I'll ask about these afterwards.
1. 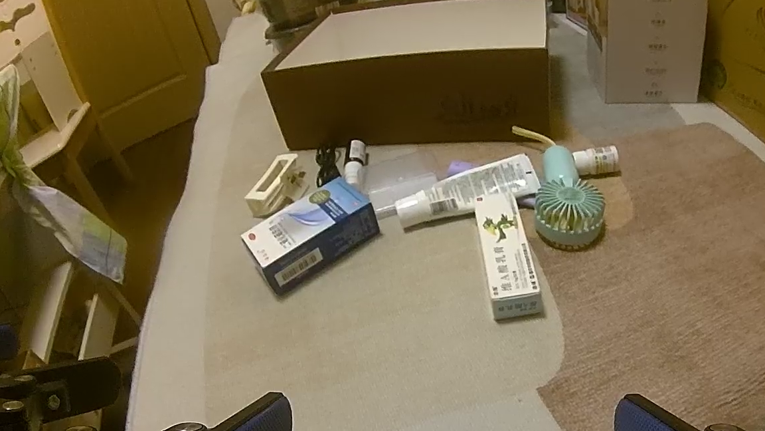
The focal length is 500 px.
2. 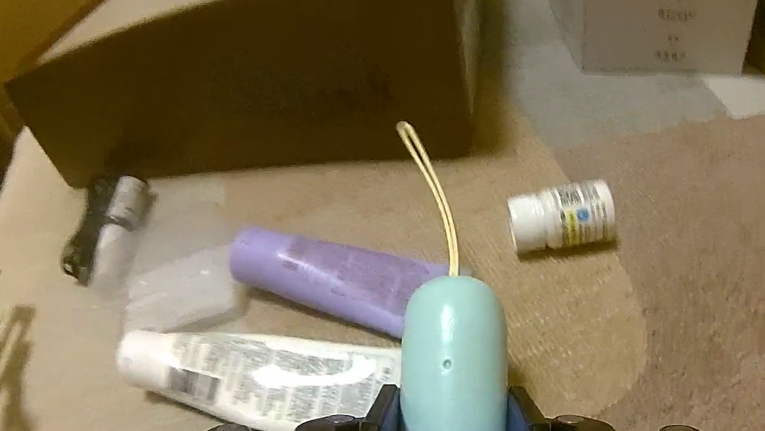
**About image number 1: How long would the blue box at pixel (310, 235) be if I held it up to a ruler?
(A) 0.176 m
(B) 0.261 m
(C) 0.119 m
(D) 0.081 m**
(C) 0.119 m

